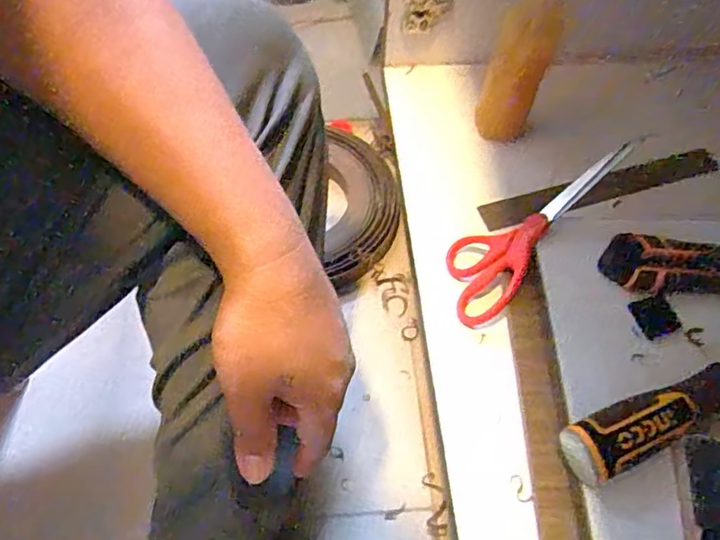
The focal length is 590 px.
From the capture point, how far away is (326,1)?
2.995 feet

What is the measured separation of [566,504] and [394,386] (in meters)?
0.235

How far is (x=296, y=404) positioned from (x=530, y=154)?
0.367 meters

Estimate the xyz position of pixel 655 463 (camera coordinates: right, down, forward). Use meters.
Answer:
(0.181, 0.118, 0.359)

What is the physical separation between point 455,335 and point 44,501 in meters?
0.422

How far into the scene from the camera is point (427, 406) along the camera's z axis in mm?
585

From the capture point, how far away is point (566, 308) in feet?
1.456

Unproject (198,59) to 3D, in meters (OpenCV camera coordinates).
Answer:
(-0.085, -0.111, 0.308)

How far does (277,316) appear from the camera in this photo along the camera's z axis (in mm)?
298

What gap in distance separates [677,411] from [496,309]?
144mm

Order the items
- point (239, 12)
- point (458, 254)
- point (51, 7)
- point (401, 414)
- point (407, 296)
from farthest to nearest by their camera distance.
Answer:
1. point (407, 296)
2. point (401, 414)
3. point (458, 254)
4. point (239, 12)
5. point (51, 7)

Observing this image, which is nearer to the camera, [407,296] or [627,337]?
[627,337]

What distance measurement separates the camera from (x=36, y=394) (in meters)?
0.571

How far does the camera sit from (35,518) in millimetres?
552

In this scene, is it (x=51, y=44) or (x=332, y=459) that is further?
(x=332, y=459)

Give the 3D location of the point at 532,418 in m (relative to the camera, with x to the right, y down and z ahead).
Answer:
(0.123, 0.106, 0.419)

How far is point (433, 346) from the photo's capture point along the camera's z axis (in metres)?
0.473

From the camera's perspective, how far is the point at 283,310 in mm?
298

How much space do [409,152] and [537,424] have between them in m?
0.301

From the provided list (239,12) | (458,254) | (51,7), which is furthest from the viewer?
(458,254)

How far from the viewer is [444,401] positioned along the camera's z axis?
1.489ft

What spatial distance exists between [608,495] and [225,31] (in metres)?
0.373

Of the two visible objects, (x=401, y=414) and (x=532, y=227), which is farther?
(x=401, y=414)
